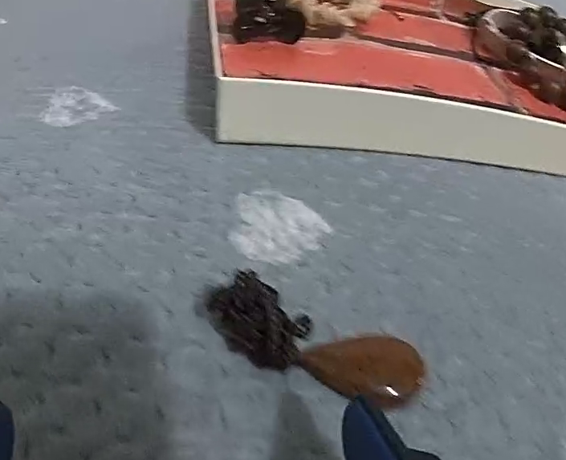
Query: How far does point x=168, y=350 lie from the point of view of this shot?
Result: 0.147 m
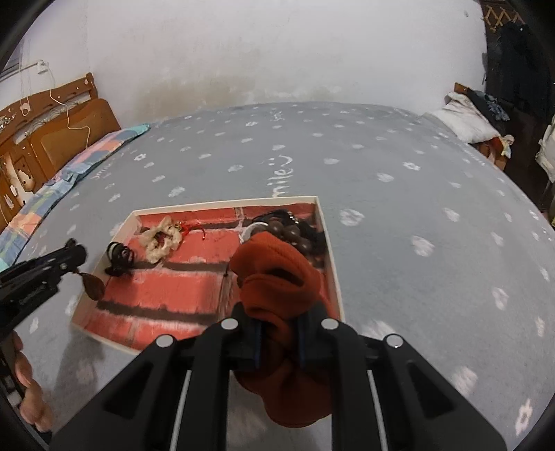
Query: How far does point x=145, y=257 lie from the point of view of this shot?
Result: 0.284 m
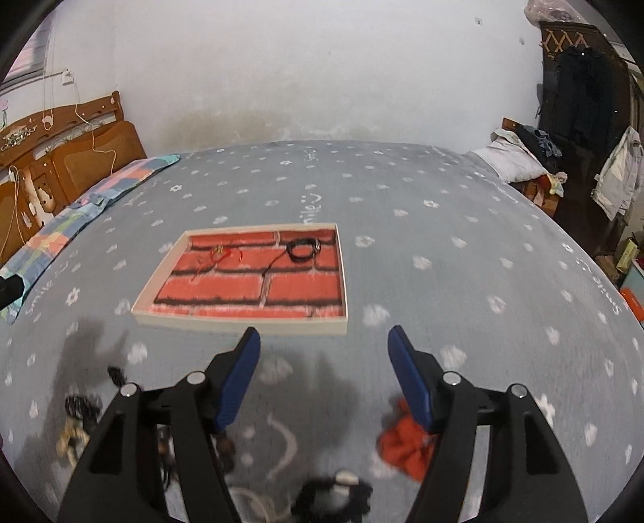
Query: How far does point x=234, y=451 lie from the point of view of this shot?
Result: 0.183 m
